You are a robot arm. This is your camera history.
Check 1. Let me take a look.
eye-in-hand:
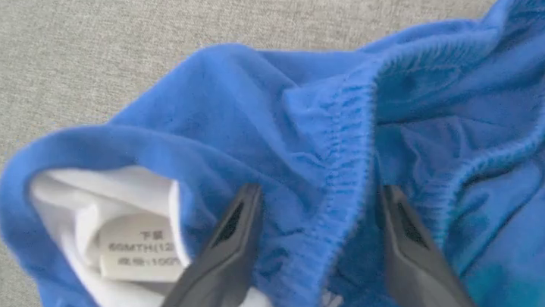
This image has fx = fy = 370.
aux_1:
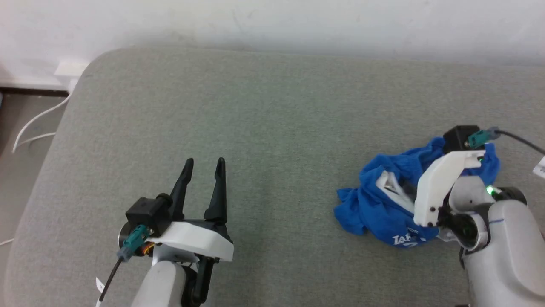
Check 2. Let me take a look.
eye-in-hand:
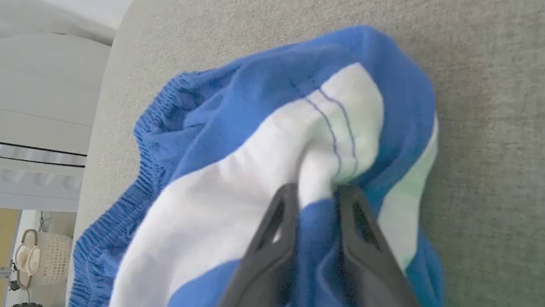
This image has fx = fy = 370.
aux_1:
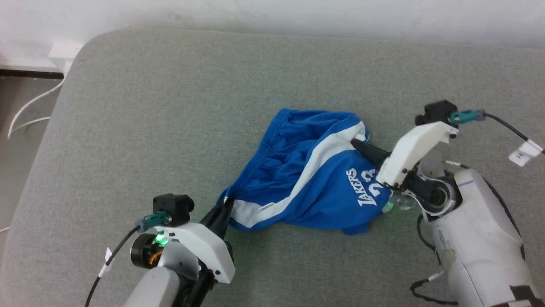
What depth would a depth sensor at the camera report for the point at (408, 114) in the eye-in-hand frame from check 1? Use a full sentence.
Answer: In camera coordinates, the point at (408, 114) in the eye-in-hand frame from check 1 has a depth of 0.12 meters.
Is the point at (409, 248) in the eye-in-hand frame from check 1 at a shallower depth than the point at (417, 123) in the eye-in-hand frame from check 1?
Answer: Yes
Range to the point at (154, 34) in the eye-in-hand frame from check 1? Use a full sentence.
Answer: The point at (154, 34) in the eye-in-hand frame from check 1 sits 0.18 meters from the camera.
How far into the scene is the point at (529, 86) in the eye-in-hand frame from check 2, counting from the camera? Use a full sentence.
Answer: The camera sees the point at (529, 86) in the eye-in-hand frame from check 2 at a depth of 0.09 meters.
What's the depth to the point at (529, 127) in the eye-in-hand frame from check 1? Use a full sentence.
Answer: The point at (529, 127) in the eye-in-hand frame from check 1 lies at roughly 0.11 meters from the camera.
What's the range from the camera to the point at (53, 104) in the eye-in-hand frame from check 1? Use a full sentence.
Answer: The camera is separated from the point at (53, 104) in the eye-in-hand frame from check 1 by 0.19 meters.
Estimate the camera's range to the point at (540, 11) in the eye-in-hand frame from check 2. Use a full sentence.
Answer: The scene depth at the point at (540, 11) in the eye-in-hand frame from check 2 is 0.09 meters.
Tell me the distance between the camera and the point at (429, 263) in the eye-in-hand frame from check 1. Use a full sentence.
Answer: The point at (429, 263) in the eye-in-hand frame from check 1 appears at a camera distance of 0.08 meters.
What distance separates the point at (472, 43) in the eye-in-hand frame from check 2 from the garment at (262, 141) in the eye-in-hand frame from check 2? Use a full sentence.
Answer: The garment at (262, 141) in the eye-in-hand frame from check 2 lies at a distance from the point at (472, 43) in the eye-in-hand frame from check 2 of about 0.07 meters.
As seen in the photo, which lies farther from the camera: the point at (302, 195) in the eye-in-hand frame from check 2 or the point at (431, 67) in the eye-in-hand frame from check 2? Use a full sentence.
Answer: Ranking the point at (302, 195) in the eye-in-hand frame from check 2 and the point at (431, 67) in the eye-in-hand frame from check 2 by depth, the farther comes out as the point at (431, 67) in the eye-in-hand frame from check 2.
